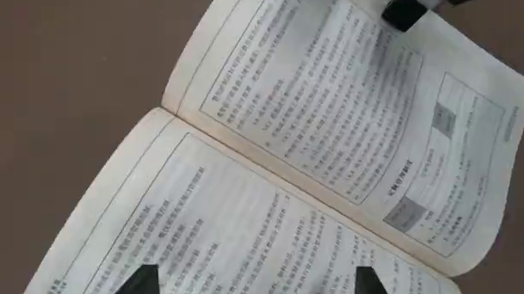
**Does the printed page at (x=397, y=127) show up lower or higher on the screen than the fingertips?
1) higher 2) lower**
1) higher

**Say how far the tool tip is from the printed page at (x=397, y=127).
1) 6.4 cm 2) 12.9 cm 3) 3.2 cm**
2) 12.9 cm

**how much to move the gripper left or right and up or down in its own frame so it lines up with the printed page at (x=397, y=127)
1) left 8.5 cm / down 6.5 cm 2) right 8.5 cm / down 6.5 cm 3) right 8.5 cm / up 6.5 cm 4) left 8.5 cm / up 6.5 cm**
3) right 8.5 cm / up 6.5 cm

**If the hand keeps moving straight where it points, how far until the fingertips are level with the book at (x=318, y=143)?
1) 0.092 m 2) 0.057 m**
2) 0.057 m

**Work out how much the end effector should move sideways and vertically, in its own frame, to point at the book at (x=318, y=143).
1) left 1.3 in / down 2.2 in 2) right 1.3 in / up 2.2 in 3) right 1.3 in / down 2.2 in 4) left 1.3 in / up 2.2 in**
2) right 1.3 in / up 2.2 in

